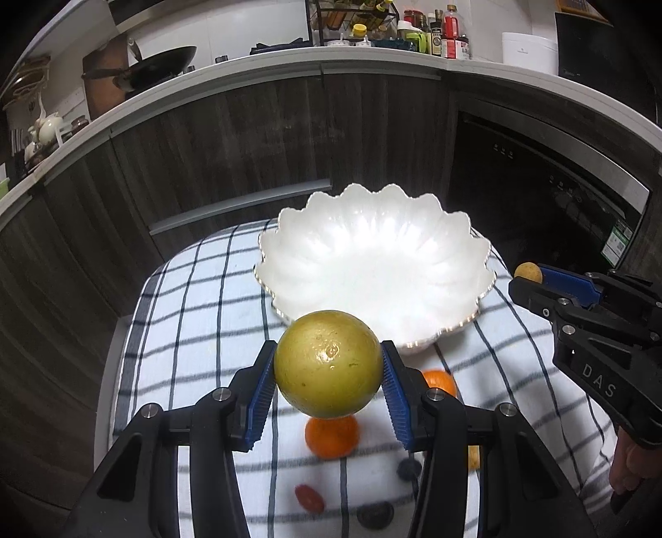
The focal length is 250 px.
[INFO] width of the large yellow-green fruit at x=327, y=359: 4 centimetres.
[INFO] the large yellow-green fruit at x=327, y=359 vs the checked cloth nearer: The large yellow-green fruit.
